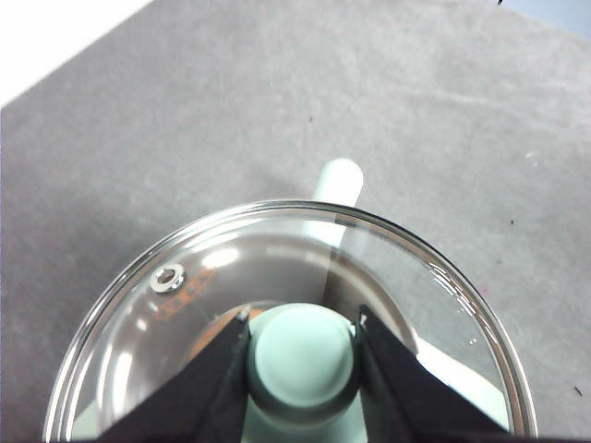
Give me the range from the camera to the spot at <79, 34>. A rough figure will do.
about 50 centimetres
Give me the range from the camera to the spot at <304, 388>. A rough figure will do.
about 10 centimetres
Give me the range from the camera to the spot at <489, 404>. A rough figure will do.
about 15 centimetres
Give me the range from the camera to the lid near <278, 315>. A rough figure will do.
about 11 centimetres
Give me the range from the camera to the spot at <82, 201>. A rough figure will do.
about 40 centimetres
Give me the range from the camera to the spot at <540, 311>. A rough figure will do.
about 38 centimetres
